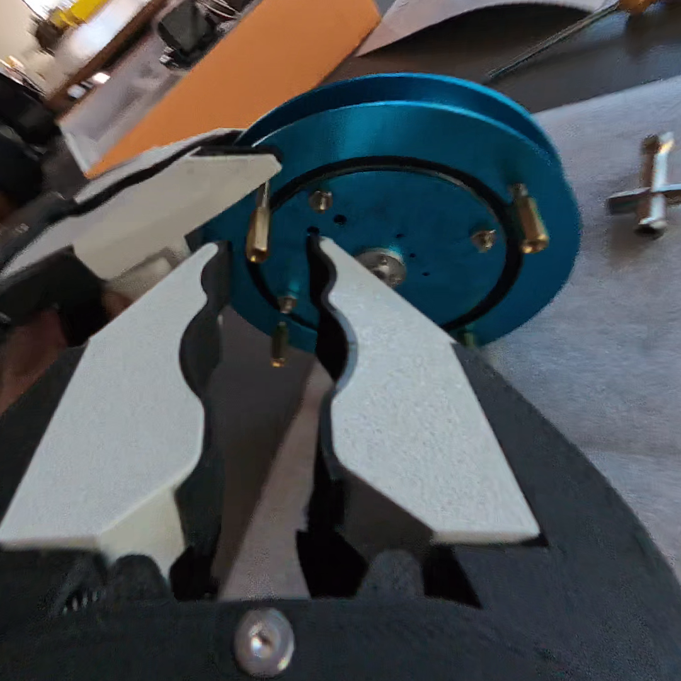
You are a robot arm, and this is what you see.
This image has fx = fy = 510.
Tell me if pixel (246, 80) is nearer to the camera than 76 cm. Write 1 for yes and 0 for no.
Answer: 1
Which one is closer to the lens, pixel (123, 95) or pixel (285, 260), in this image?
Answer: pixel (285, 260)
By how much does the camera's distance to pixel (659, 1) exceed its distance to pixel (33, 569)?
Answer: around 20.7 cm
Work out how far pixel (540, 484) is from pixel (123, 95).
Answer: around 70.2 cm
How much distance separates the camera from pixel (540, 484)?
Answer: around 7.7 cm
